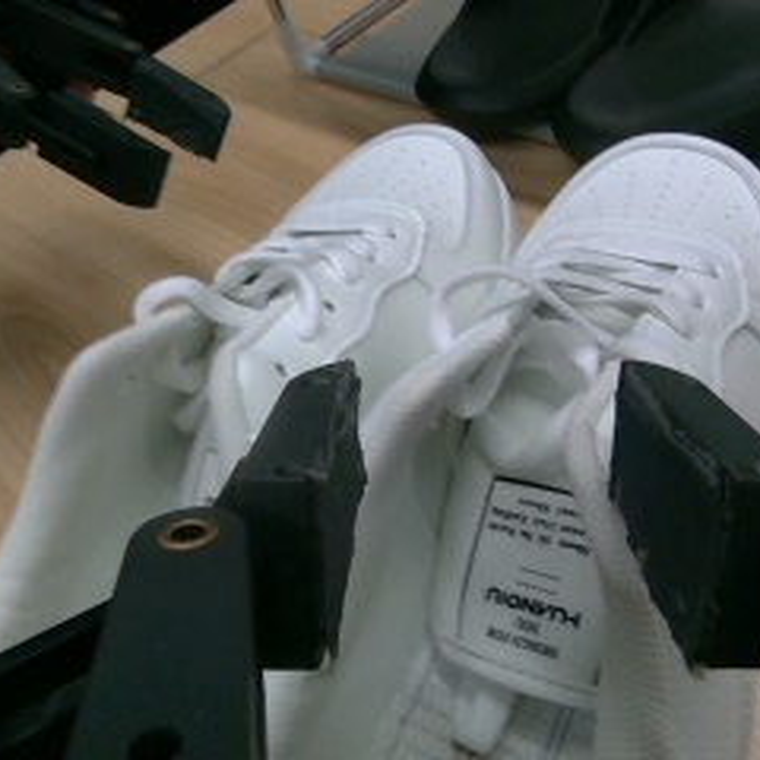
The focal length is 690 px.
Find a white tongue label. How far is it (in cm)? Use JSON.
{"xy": [533, 587], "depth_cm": 15.4}
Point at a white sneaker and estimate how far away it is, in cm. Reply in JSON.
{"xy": [318, 299], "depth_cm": 17.7}
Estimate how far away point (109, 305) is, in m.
0.342
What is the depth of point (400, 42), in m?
0.429
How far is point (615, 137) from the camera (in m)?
0.273
